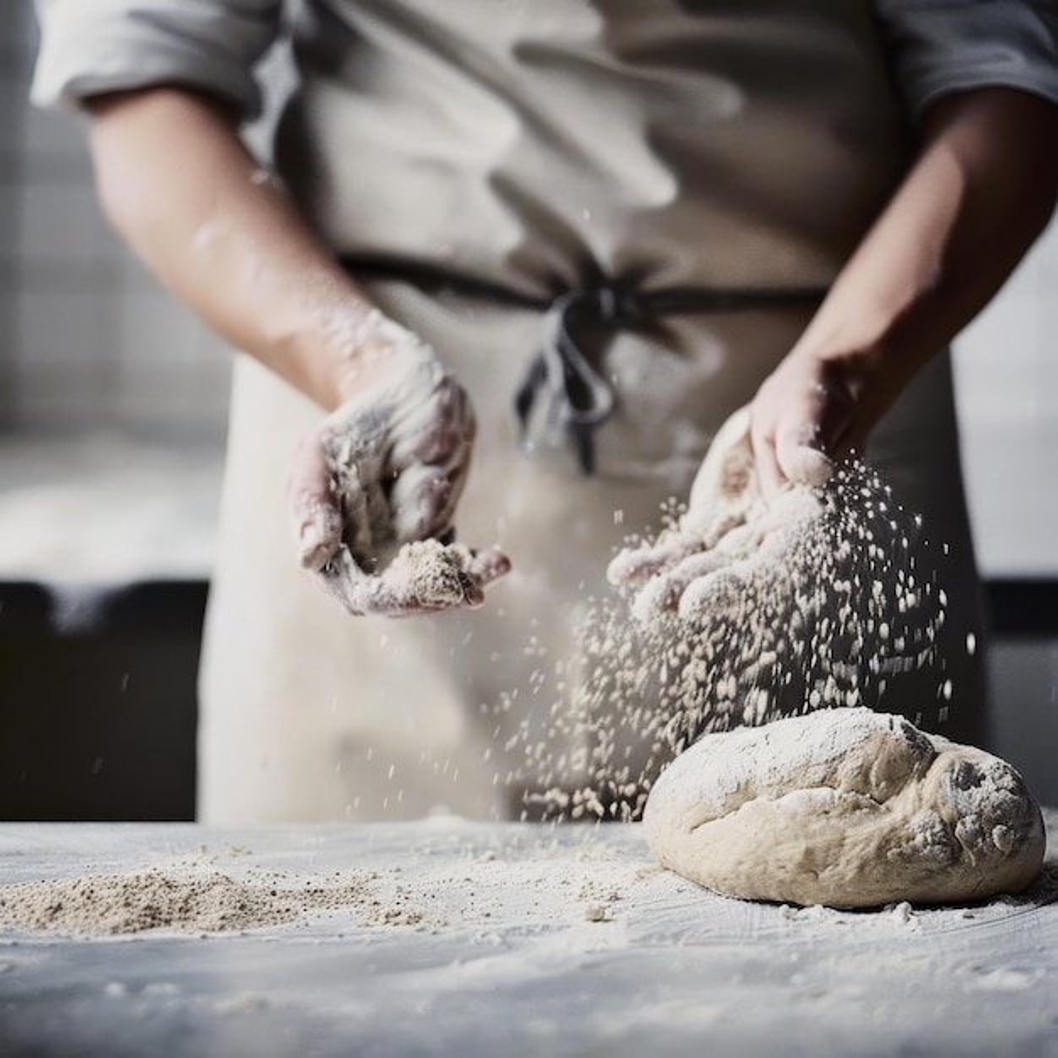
Report the longest visible dimension of the round dough near (844, 813). Measure in m.
Answer: 0.22m
